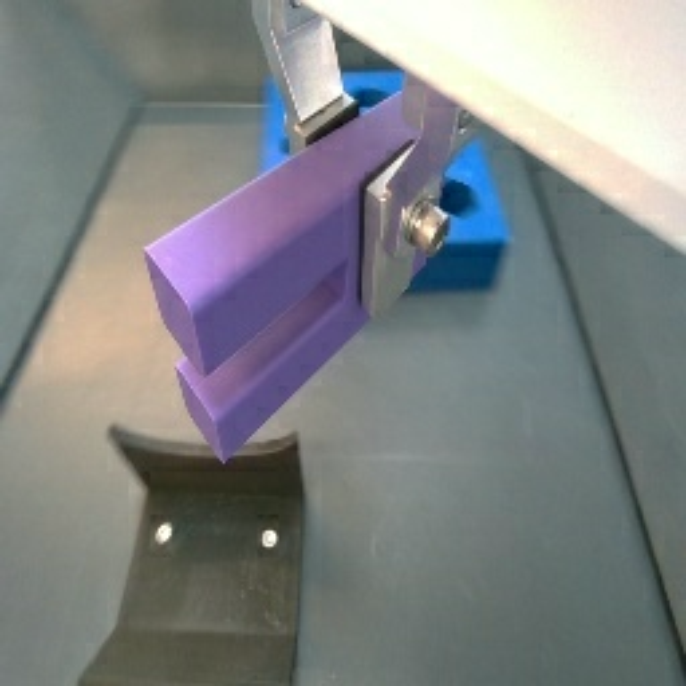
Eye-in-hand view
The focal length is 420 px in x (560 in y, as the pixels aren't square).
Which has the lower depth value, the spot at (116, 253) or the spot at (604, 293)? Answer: The spot at (604, 293) is the nearer one.
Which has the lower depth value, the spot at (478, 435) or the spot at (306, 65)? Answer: The spot at (306, 65) is the nearer one.
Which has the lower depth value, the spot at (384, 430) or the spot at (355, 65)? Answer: The spot at (384, 430) is the nearer one.
